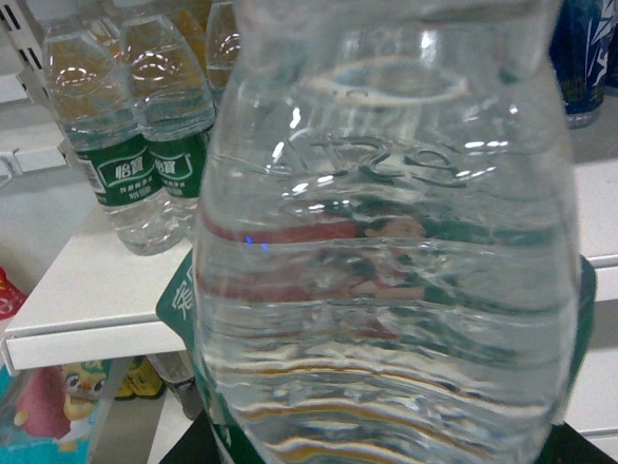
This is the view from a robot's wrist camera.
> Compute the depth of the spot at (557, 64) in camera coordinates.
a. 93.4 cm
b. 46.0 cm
b
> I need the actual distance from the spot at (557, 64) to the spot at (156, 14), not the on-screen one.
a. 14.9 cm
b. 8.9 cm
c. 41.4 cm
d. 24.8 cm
c
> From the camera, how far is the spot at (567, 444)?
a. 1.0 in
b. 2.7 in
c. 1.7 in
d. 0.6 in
b
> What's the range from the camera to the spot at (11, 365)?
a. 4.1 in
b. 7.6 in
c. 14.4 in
c
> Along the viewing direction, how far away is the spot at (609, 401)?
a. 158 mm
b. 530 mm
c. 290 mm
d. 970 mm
b
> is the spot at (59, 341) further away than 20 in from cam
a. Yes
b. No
b
